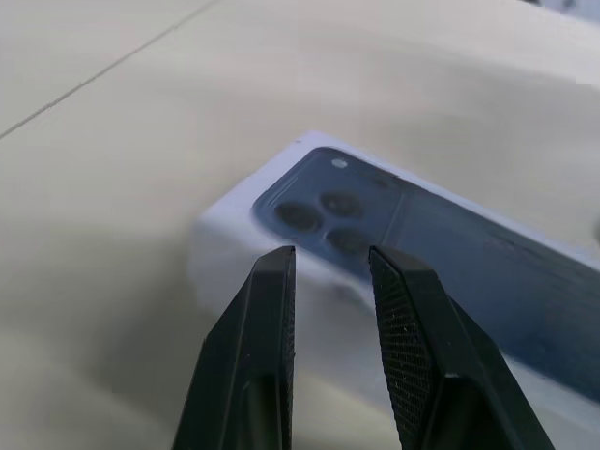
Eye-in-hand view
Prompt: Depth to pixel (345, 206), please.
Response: 13.2 centimeters

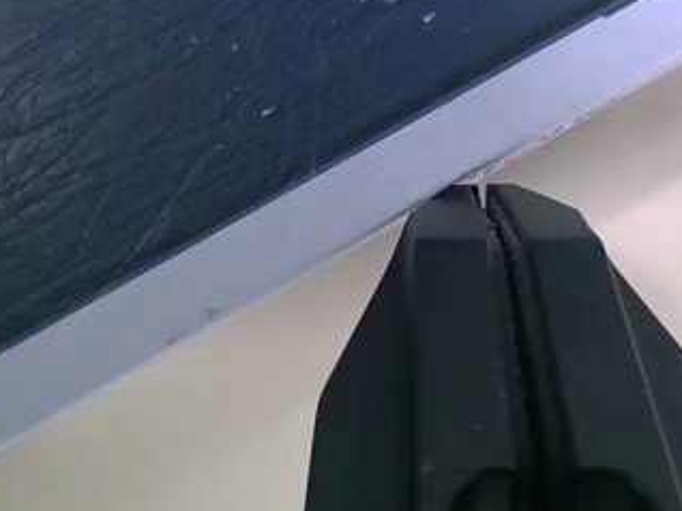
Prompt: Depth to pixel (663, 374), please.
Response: 6.8 centimeters

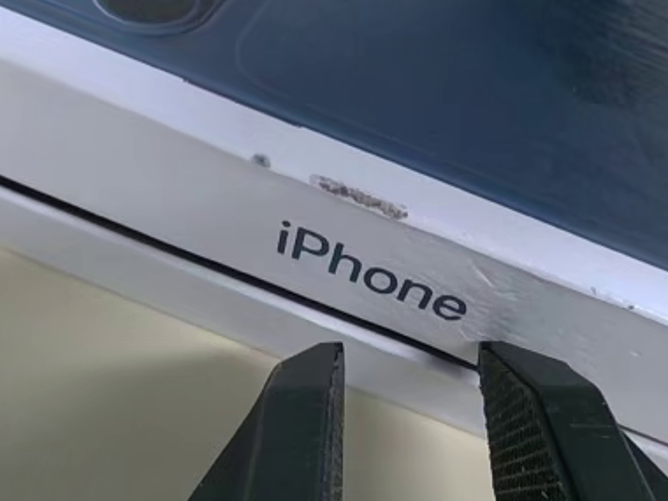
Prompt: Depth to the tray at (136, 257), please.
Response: 11.4 centimeters

